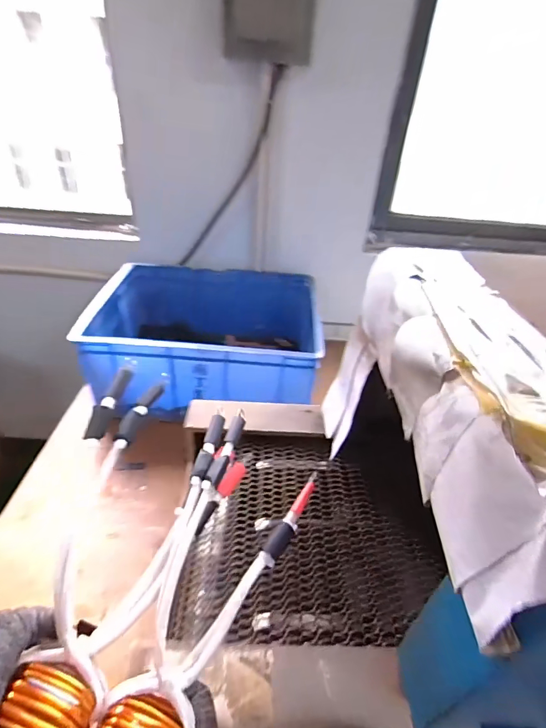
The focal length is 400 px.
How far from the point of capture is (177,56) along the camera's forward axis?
0.853 metres

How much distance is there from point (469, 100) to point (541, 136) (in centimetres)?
27.7

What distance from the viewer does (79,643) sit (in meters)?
0.287

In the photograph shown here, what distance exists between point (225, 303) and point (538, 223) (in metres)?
0.960

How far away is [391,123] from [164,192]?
0.600 metres

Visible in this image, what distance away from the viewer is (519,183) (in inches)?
47.85

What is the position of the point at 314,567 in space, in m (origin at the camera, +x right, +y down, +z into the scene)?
(0.053, 0.262, 0.512)

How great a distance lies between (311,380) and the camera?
87.1 centimetres

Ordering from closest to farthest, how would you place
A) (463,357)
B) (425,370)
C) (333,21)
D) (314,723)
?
(463,357)
(425,370)
(314,723)
(333,21)

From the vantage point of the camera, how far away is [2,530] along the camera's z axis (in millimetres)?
709

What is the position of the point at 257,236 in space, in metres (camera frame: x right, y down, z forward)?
(-0.042, -0.353, 1.102)

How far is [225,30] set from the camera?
80.8 centimetres

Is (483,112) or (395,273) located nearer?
(395,273)

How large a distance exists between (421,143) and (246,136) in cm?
87.2

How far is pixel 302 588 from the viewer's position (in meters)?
0.491

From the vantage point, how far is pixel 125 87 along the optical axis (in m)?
0.932

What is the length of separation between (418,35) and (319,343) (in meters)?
0.716

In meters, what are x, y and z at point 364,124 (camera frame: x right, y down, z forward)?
(0.238, -0.624, 1.040)

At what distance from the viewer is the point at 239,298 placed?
1.219 m

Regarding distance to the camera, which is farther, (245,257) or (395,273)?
(245,257)

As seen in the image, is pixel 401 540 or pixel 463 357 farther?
pixel 401 540

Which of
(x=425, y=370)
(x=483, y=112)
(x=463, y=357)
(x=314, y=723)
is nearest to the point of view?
(x=463, y=357)

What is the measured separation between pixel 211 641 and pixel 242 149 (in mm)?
976
